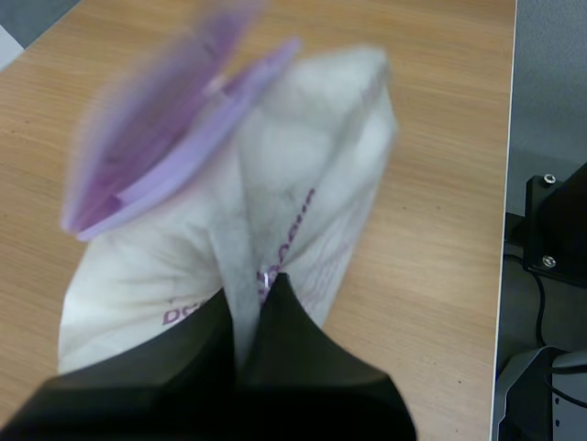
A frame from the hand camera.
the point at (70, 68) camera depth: 32.7 cm
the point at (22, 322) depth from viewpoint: 21.2 cm
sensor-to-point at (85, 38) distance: 35.1 cm
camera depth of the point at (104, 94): 31.1 cm
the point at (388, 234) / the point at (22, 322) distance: 23.6 cm
